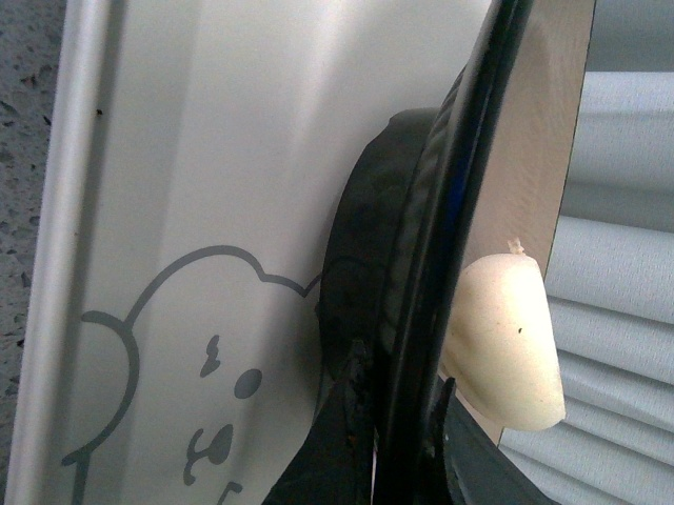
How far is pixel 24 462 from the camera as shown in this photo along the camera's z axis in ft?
0.230

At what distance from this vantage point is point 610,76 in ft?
0.949

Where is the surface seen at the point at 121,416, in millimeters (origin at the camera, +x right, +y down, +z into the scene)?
(-44, 33, 86)

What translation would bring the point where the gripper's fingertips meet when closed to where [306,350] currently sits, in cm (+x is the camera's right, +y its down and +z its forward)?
(-1.8, 0.9, 3.9)

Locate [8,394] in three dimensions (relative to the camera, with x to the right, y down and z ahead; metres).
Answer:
(-0.056, 0.023, 0.071)

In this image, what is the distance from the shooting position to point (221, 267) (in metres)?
0.102

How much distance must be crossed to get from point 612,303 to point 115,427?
0.311 metres

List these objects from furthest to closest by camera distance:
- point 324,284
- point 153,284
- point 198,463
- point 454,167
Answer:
point 324,284 > point 198,463 > point 153,284 > point 454,167

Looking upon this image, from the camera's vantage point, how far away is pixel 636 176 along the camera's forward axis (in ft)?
0.968

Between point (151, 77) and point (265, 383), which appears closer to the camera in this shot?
point (151, 77)

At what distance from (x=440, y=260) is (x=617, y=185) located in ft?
1.039

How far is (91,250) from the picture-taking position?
7.3 centimetres

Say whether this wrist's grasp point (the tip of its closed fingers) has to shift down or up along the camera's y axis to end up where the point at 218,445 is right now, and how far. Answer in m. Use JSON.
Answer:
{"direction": "down", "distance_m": 0.029}

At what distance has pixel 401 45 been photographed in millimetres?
139

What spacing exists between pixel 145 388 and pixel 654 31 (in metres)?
0.386

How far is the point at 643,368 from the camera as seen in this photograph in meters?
0.275

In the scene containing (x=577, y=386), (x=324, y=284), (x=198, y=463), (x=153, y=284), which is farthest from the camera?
(x=577, y=386)

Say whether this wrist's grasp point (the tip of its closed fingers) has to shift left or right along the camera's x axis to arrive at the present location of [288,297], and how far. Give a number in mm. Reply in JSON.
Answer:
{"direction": "left", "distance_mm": 23}

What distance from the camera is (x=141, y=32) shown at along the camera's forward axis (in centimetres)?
7.4

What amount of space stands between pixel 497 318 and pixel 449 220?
6.5 centimetres

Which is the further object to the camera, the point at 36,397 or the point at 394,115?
the point at 394,115

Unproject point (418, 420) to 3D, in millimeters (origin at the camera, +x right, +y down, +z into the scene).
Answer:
(13, 26, 67)

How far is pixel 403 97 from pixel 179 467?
13.0 cm

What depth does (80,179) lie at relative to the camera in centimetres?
6.9

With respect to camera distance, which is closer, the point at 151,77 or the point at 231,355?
the point at 151,77

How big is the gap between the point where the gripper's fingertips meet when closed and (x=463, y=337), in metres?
0.033
